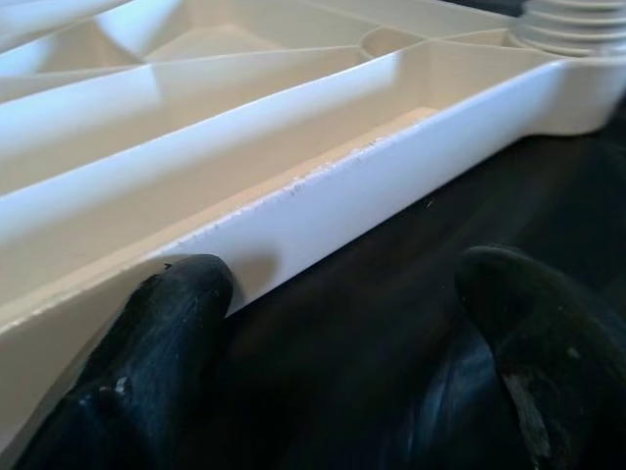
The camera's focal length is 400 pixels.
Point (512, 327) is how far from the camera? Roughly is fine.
About 8cm
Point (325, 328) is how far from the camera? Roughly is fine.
About 12cm
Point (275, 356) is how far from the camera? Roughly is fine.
About 11cm
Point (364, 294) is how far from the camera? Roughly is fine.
About 12cm
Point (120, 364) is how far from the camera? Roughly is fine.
About 6cm
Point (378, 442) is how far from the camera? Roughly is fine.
About 9cm
